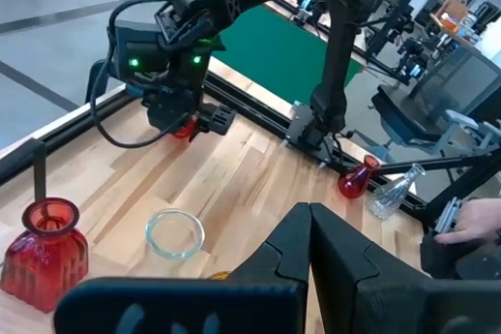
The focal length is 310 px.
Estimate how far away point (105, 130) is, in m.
0.53
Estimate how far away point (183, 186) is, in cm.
53.0
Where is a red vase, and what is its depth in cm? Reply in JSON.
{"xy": [45, 258], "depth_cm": 26.0}
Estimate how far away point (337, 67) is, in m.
0.60
